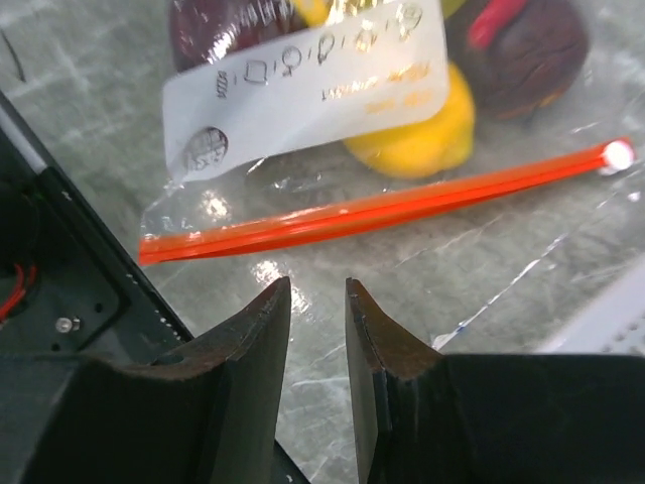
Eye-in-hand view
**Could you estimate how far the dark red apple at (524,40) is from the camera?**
About 9.1 inches

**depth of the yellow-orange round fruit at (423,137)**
About 8.1 inches

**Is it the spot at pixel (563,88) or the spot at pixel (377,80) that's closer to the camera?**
The spot at pixel (377,80)

